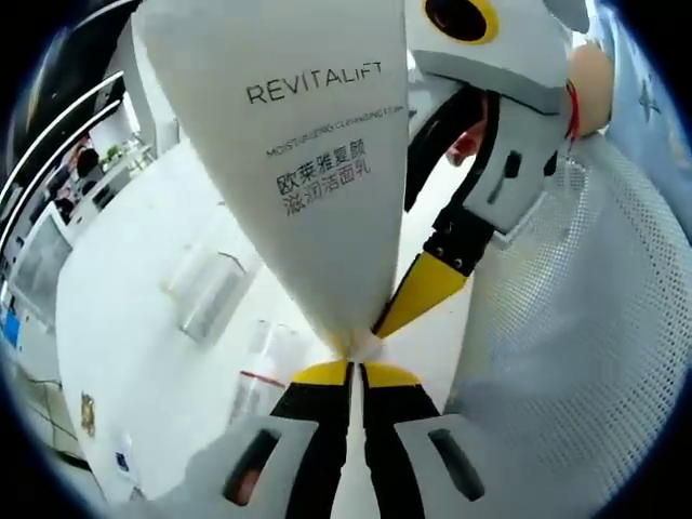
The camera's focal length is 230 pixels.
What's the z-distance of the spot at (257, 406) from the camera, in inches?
4.3
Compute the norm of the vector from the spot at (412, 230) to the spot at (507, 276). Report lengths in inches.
4.2
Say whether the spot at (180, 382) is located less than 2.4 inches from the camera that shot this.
No
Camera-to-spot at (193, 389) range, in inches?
5.4
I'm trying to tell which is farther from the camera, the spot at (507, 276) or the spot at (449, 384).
spot at (507, 276)
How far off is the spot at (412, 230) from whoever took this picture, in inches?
9.0
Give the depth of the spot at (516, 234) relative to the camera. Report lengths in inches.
2.7
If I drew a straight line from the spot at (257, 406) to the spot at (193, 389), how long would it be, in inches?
3.4
